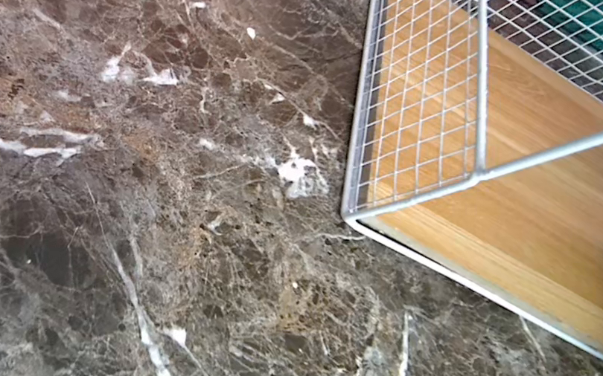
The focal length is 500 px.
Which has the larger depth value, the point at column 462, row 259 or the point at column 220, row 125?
point at column 462, row 259
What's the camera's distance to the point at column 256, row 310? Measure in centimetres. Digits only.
26.3
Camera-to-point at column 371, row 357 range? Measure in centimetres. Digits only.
30.0
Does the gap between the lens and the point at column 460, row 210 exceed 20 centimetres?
yes
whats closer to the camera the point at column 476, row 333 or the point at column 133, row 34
point at column 133, row 34
